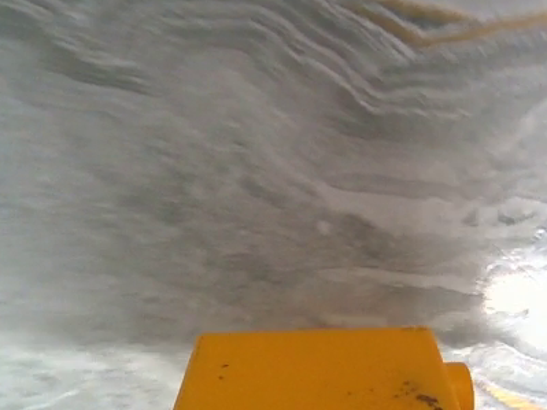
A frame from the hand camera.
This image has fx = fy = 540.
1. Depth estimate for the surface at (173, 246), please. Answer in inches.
4.1 in.
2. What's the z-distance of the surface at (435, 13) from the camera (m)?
0.088 m.
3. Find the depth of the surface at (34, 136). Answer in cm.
10.1 cm.
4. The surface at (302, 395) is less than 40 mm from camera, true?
No.
